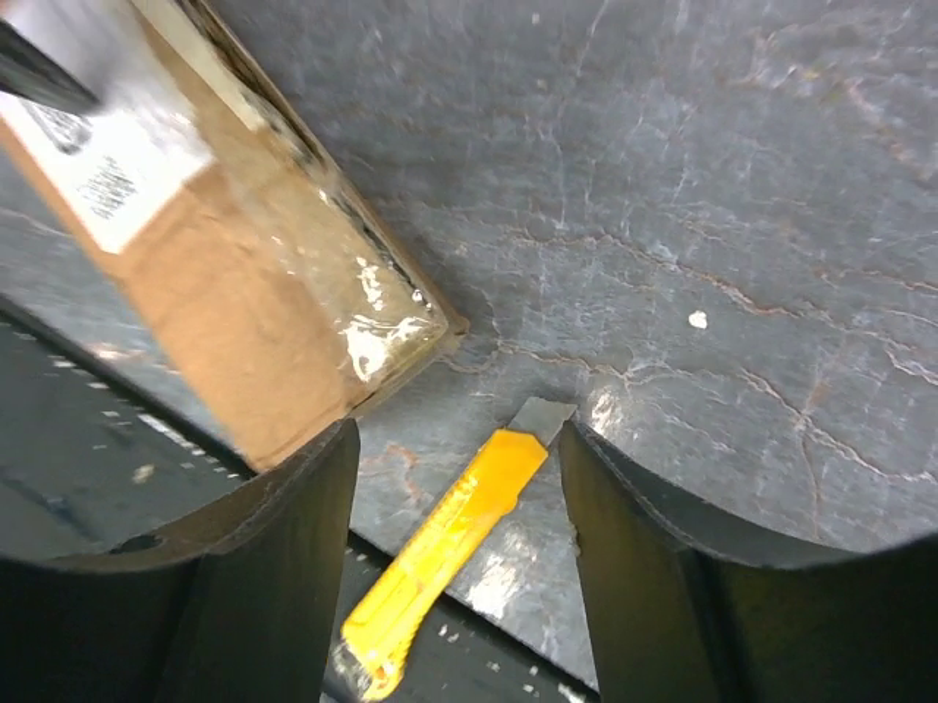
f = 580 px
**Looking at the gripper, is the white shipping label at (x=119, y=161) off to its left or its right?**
Should be left.

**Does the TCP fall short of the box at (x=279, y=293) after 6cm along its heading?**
No.

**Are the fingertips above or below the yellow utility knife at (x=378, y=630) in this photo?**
In the photo, the fingertips are above the yellow utility knife at (x=378, y=630).

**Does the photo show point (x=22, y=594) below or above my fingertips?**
Point (x=22, y=594) appears below the fingertips in the photo.

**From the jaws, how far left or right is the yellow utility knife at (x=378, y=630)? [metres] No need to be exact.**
Approximately 0.03m to the left.

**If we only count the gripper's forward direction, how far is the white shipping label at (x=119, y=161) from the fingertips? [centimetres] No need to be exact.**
Something like 7cm.

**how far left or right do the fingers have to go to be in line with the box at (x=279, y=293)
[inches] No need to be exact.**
Probably 2in to the left.

